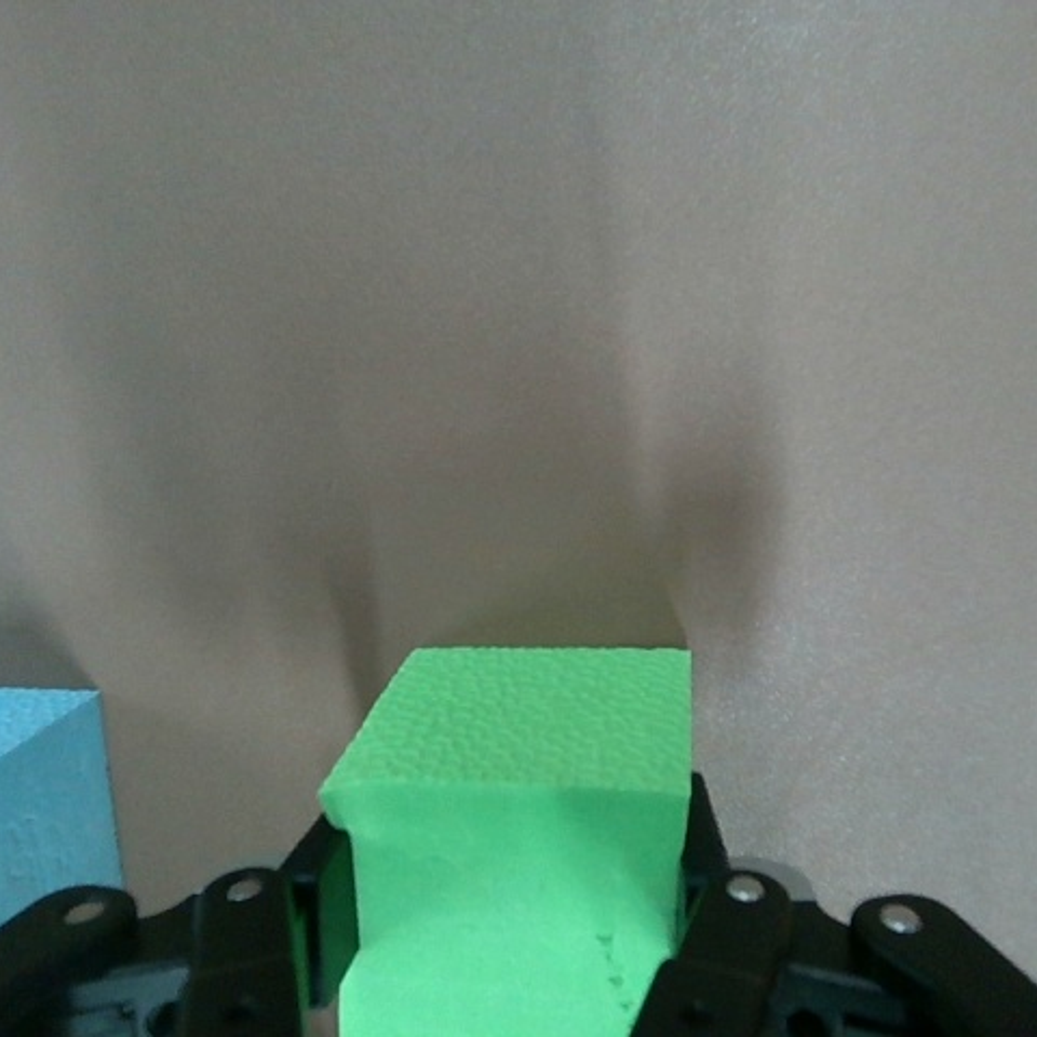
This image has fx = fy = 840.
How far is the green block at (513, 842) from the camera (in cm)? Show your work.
Physical size ~ 5.0 cm
Endpoints: (355, 842), (681, 842)
Size in the image = 681 - 355 = 326 px
Depth = focal length * physical size / size in the image = 840 * 5.0 / 326 = 12.9 cm
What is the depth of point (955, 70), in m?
0.153
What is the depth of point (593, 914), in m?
0.127
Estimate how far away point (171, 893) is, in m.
0.202
